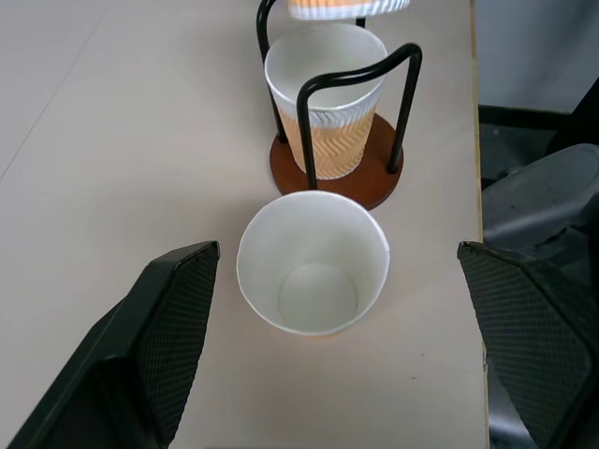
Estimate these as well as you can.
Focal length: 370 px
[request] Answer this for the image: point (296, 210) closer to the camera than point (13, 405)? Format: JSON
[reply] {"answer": true}
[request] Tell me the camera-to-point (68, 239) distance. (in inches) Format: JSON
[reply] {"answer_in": 11.7}
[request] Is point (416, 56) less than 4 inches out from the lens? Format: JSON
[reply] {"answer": false}
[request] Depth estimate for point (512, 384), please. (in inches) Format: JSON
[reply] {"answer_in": 3.1}
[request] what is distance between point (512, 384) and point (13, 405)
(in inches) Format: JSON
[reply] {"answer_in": 12.2}
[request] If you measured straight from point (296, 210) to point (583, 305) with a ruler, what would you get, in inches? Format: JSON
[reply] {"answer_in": 5.9}
